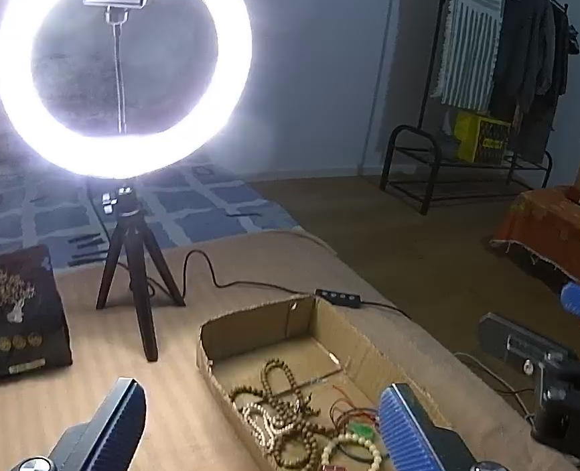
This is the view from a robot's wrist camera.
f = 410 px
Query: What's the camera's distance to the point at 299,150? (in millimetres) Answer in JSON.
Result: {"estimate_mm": 2110}
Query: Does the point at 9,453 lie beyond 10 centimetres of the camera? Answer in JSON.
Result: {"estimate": true}
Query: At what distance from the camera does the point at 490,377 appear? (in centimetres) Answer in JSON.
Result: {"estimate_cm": 96.6}
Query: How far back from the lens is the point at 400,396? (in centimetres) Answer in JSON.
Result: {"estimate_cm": 10.9}
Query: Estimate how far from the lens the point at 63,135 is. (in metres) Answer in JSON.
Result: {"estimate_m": 0.366}
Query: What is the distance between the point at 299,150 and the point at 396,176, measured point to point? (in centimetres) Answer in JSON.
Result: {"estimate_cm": 66.5}
